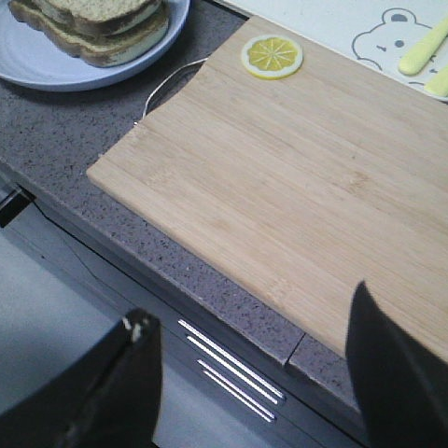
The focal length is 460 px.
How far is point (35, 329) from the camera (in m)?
1.18
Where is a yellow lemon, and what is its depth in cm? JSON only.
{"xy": [273, 56], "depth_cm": 43.4}
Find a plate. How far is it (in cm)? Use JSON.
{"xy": [15, 51], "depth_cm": 46.8}
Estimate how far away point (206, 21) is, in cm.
49.0
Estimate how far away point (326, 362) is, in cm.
31.6
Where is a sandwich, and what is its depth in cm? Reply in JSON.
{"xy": [106, 33], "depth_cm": 42.9}
